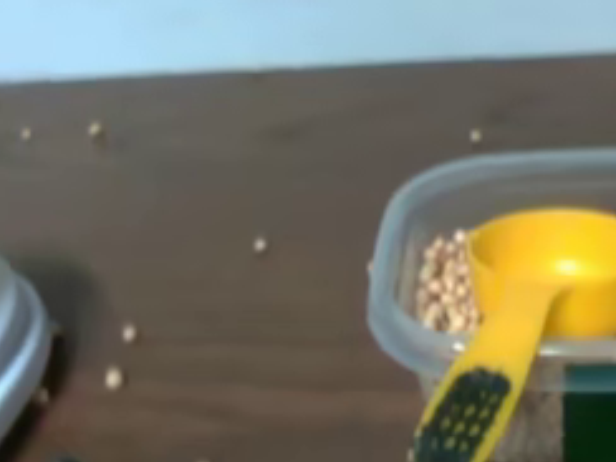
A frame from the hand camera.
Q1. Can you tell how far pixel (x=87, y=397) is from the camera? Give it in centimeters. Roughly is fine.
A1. ~36 centimeters

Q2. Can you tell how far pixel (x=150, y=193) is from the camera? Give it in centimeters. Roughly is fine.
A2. ~50 centimeters

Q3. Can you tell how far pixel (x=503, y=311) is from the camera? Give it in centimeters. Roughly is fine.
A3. ~24 centimeters

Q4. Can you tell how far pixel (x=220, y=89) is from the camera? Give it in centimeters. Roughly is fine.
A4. ~61 centimeters

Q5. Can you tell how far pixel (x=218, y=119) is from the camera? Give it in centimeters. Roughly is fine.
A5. ~57 centimeters

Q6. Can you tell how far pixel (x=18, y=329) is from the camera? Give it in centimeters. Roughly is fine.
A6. ~36 centimeters

